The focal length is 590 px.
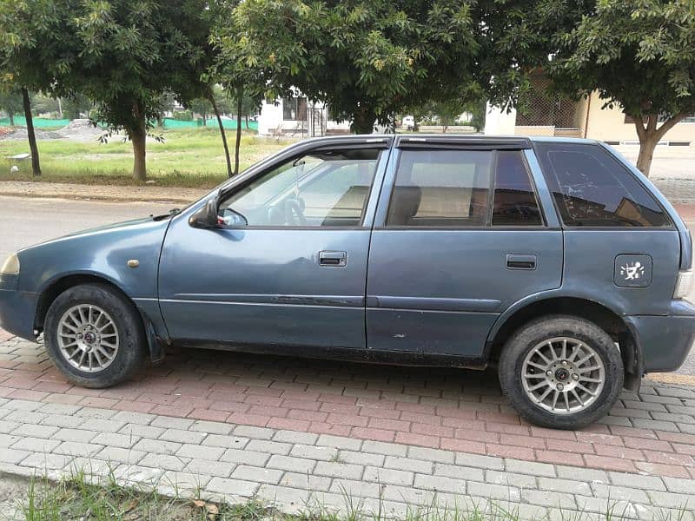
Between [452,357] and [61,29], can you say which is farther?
[61,29]

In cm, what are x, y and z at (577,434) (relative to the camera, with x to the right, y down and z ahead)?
(138, 105, 355)

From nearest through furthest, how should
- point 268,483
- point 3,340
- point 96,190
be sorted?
point 268,483, point 3,340, point 96,190

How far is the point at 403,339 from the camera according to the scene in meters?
3.66

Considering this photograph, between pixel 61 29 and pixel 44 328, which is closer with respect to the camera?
pixel 44 328

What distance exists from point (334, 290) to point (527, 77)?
10.9 metres

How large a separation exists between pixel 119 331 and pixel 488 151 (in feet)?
8.77

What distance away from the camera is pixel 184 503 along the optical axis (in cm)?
275

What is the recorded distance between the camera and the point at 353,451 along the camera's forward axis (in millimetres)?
3266

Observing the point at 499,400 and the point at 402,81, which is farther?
the point at 402,81

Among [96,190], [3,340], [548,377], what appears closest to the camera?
[548,377]

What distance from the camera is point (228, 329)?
3861 mm

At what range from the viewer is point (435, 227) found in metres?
3.62

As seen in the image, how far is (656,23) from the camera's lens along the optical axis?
10656 millimetres

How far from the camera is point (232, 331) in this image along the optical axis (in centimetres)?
386

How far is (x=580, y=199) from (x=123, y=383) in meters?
3.25

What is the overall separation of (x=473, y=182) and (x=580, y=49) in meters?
9.30

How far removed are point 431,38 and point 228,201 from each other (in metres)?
9.10

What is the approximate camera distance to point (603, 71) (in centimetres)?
1238

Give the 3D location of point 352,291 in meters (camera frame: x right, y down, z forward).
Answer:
(0.03, 0.19, 3.62)

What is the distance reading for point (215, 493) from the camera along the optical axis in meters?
2.82

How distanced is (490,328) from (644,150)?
1341 cm

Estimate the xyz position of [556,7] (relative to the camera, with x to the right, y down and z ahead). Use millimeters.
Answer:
(4139, -5016, 11703)
